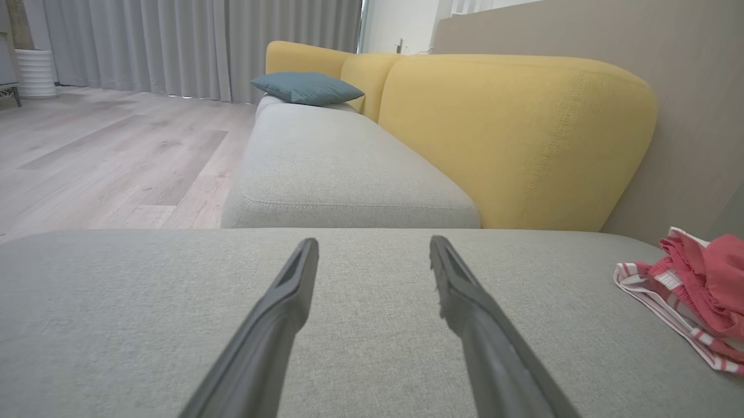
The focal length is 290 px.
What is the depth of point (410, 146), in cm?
112.5
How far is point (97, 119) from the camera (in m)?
1.851
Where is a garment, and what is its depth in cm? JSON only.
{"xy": [688, 288], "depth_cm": 28.4}
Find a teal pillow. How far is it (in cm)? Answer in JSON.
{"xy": [314, 89], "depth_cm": 150.1}
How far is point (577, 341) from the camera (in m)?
0.256
